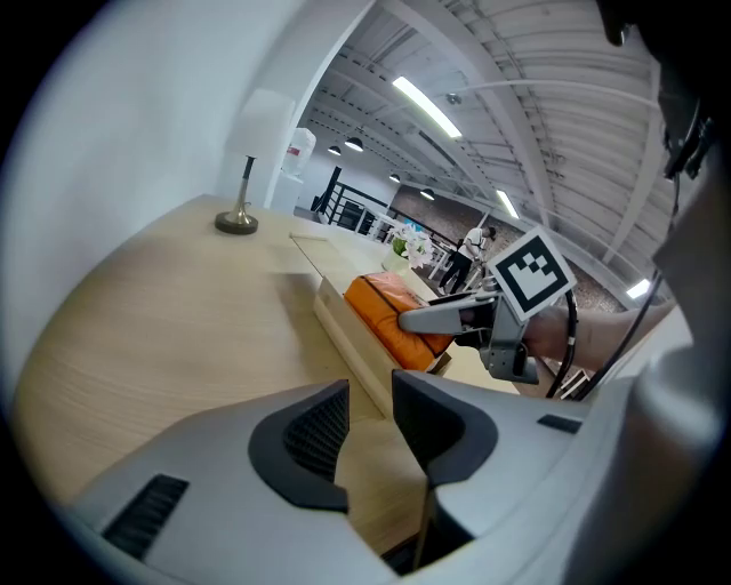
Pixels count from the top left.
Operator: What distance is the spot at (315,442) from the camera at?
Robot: 7.0 cm.
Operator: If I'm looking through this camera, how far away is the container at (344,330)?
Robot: 25.1 cm.
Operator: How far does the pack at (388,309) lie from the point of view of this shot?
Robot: 21.6 cm.
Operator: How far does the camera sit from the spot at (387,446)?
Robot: 17.3 cm.
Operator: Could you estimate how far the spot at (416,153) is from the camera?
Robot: 359.0 cm.
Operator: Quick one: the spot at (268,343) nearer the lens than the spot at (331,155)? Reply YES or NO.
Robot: YES.
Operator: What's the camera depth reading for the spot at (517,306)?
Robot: 12.9 cm.
